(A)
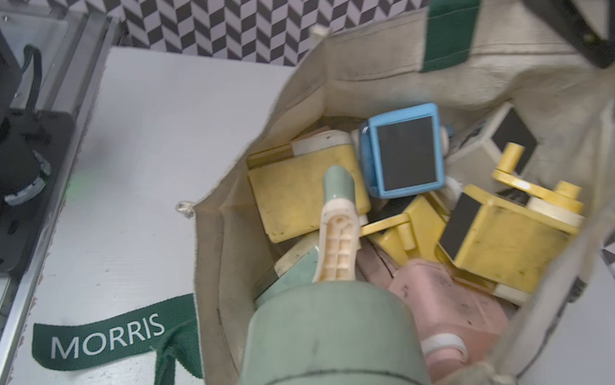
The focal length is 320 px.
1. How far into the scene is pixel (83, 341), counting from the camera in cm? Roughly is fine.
27 centimeters from the camera.
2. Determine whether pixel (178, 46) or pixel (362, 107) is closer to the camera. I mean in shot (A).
pixel (362, 107)
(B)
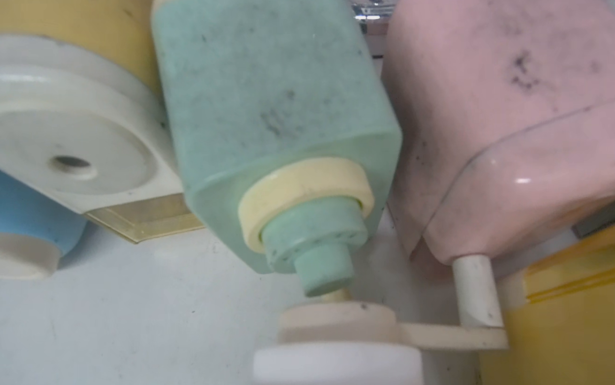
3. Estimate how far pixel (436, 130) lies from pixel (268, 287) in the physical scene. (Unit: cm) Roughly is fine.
Looks like 9 centimeters.
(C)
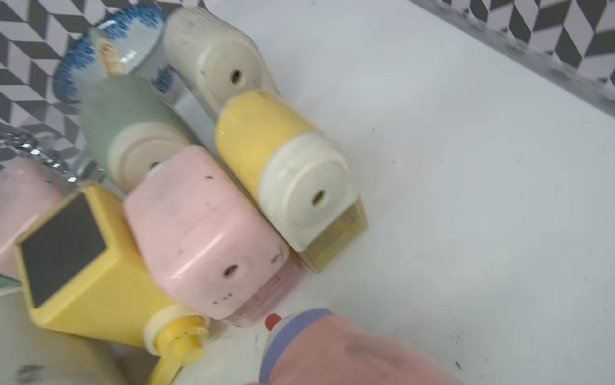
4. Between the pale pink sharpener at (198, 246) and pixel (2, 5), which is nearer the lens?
The pale pink sharpener at (198, 246) is closer.
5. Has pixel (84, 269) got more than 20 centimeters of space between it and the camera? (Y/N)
N
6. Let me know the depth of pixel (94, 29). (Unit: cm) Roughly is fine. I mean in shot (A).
About 52 centimeters.
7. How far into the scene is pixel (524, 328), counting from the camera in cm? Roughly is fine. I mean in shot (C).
Around 16 centimeters.
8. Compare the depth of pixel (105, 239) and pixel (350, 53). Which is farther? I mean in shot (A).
My answer is pixel (105, 239).
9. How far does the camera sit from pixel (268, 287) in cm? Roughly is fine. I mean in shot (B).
14 centimeters from the camera.
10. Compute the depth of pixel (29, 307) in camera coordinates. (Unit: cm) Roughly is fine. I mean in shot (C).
The depth is 13 centimeters.
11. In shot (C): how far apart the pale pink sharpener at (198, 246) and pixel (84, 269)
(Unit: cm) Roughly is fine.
About 5 centimeters, straight-line.
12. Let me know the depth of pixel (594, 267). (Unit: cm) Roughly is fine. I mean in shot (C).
Its depth is about 17 centimeters.
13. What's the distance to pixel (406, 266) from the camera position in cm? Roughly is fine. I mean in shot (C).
Its depth is about 19 centimeters.
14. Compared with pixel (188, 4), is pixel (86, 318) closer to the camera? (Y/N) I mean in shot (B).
N
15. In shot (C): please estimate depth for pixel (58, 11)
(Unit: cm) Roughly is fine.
Roughly 38 centimeters from the viewpoint.
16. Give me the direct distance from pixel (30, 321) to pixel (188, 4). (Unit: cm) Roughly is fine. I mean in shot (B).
My estimate is 14 centimeters.
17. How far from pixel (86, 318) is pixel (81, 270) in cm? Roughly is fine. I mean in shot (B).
I'd say 2 centimeters.
